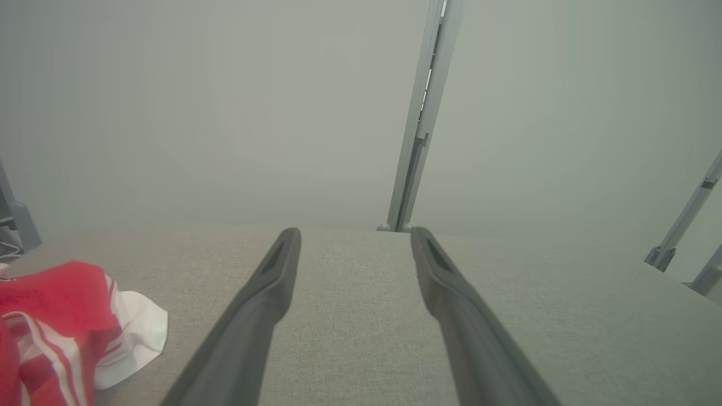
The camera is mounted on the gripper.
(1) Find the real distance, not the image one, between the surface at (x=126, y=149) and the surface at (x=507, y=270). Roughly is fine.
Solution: About 808 millimetres apart.
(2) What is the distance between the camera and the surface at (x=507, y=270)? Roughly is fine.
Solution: 409 millimetres.
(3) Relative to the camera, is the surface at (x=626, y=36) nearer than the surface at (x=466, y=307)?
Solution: No.
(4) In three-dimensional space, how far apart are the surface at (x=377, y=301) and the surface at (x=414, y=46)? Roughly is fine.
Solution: Close to 558 millimetres.
